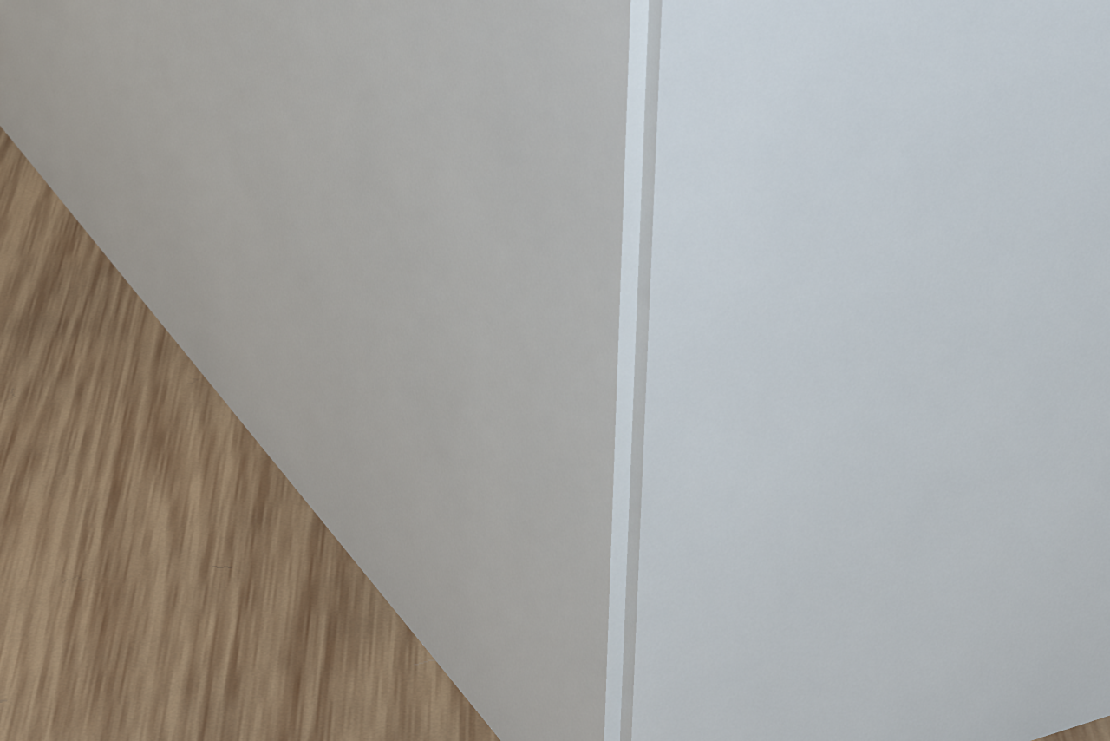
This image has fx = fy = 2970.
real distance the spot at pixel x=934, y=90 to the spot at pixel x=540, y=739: 16.0 centimeters.
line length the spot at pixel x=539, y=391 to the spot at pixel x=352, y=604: 11.8 centimeters.
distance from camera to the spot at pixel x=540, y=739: 60.4 centimeters.
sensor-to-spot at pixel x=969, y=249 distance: 55.5 centimeters.
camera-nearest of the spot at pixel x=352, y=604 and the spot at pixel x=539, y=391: The spot at pixel x=539, y=391.
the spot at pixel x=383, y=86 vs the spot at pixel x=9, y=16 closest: The spot at pixel x=383, y=86.
